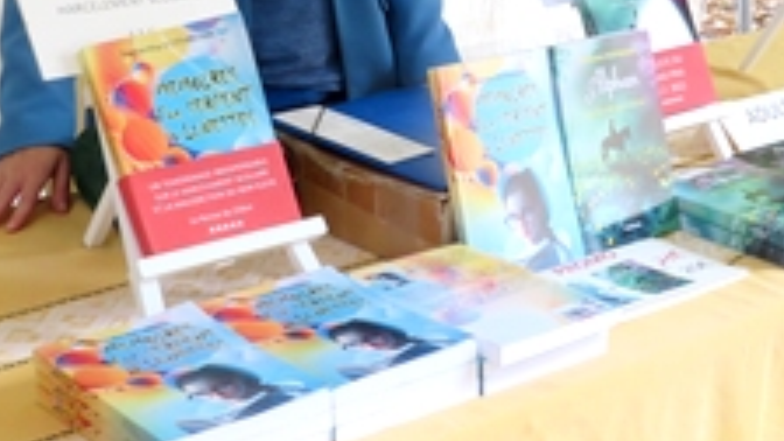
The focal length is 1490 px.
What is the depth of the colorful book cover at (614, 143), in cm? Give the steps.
Edge pixels: (597, 36), (634, 241)
Actual span ≈ 23.6 cm
Span in pixels = sqrt((634 - 597)^2 + (241 - 36)^2) = 208 px
Depth = focal length * actual span / span in pixels = 1490 * 23.6 / 208 = 169.1 cm
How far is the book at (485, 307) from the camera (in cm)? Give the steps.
Edge pixels: (357, 274), (606, 346)
Actual span ≈ 24.7 cm
Span in pixels = sqrt((606 - 357)^2 + (346 - 274)^2) = 259 px
Depth = focal length * actual span / span in pixels = 1490 * 24.7 / 259 = 142.1 cm
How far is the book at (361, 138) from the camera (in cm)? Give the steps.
Edge pixels: (279, 127), (437, 127)
Actual span ≈ 19.4 cm
Span in pixels = 437 - 279 = 158 px
Depth = focal length * actual span / span in pixels = 1490 * 19.4 / 158 = 182.9 cm
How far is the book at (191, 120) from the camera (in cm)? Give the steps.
Edge pixels: (159, 31), (218, 242)
Actual span ≈ 21.7 cm
Span in pixels = sqrt((218 - 159)^2 + (242 - 31)^2) = 219 px
Depth = focal length * actual span / span in pixels = 1490 * 21.7 / 219 = 147.6 cm
